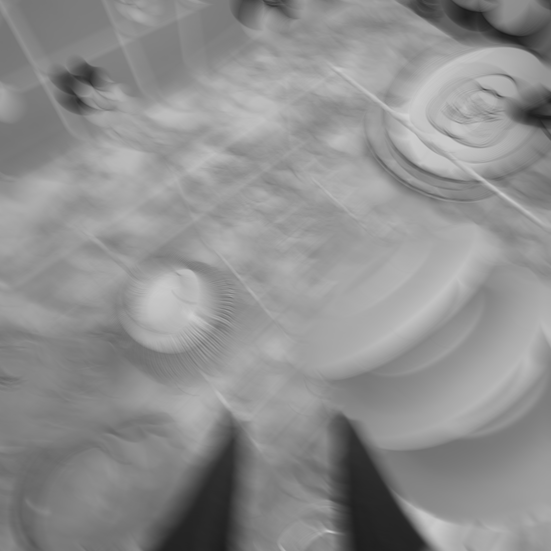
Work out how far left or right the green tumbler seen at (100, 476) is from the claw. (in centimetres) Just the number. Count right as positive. -11.0
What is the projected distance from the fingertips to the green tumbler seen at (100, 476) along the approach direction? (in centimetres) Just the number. 4.8
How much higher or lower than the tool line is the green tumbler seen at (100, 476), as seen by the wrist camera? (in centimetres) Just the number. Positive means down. 10.3
